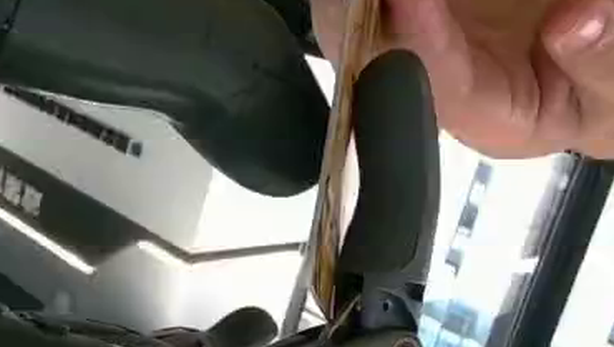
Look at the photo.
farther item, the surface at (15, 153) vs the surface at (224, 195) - the surface at (15, 153)
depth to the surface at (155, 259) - 3.55 metres
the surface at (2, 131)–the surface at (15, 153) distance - 0.18 metres
